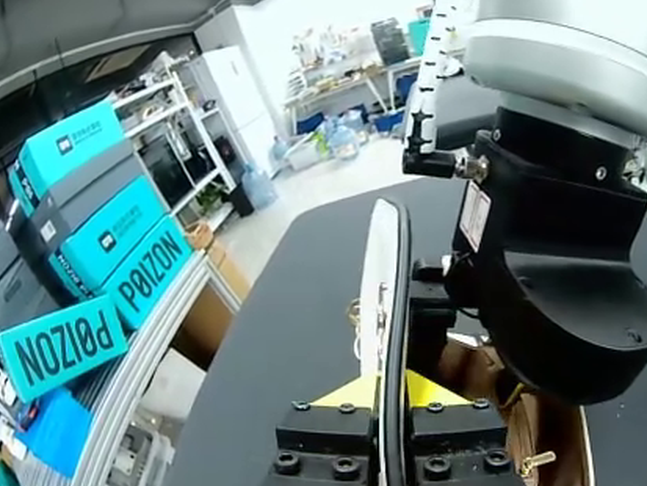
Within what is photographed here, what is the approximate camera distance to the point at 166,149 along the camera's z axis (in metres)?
3.242

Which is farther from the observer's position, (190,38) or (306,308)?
(190,38)

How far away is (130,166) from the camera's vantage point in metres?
0.878

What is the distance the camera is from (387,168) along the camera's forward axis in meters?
3.135

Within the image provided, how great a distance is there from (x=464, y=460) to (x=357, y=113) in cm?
441.3

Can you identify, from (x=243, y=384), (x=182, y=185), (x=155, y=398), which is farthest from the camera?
(x=182, y=185)

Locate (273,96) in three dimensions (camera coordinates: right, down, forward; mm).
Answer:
(-837, -2202, 4678)

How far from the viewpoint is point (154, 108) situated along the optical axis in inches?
119.12

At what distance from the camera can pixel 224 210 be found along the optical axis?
150.86 inches

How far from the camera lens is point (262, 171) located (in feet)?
12.429

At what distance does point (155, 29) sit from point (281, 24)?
2.039m

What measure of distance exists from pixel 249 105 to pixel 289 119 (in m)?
0.748

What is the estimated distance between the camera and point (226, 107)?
12.645ft

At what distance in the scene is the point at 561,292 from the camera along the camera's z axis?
86 millimetres

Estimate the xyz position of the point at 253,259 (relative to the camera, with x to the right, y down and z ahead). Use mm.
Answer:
(-613, 137, 2825)

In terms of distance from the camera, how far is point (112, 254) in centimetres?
76.8

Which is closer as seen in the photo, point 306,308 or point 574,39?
point 574,39

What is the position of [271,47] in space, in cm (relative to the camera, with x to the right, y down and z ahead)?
(-99.7, -318.3, 477.5)

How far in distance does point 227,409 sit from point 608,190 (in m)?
0.470

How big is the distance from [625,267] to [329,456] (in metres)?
0.134

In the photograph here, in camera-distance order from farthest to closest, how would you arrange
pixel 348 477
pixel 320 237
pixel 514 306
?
pixel 320 237 > pixel 514 306 > pixel 348 477

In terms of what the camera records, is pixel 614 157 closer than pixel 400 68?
Yes

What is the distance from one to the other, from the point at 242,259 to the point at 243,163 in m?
1.527
